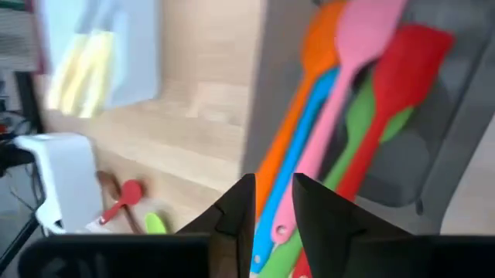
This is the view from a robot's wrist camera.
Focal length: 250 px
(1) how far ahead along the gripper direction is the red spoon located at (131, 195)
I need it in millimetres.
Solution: 279mm
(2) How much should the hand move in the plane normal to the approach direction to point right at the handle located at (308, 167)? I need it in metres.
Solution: right by 0.034m and down by 0.028m
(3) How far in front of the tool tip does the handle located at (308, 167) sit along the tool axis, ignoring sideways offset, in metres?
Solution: 0.072m
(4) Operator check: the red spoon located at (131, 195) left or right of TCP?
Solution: left
